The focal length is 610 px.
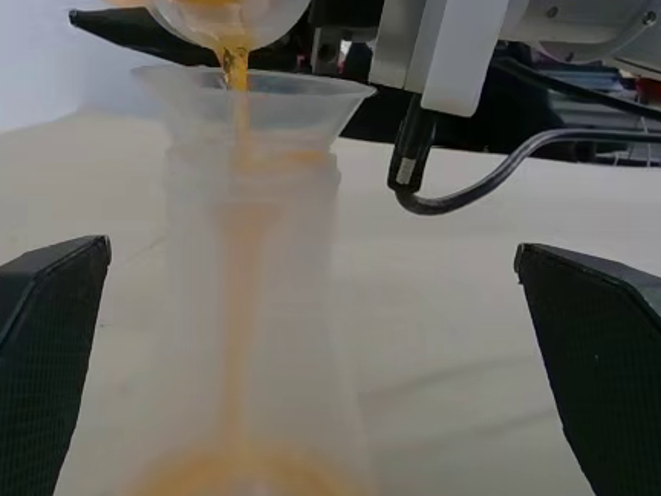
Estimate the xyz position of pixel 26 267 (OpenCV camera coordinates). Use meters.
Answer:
(-0.040, 0.003, 0.075)

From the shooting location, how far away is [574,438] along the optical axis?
8.6 centimetres

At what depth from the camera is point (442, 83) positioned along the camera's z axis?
162 mm

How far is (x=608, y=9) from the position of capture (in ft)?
0.682

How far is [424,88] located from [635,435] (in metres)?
0.119

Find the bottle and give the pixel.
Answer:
(250, 374)

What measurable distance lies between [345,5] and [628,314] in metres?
0.138

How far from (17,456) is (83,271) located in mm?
29

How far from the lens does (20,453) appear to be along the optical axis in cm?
6.5

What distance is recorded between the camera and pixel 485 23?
156 mm

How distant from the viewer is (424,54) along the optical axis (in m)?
0.164

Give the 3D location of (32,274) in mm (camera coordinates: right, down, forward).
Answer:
(-37, 3, 71)

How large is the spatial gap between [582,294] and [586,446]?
20mm

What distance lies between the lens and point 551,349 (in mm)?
95

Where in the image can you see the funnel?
(256, 97)

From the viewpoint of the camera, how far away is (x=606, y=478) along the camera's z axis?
0.255 feet
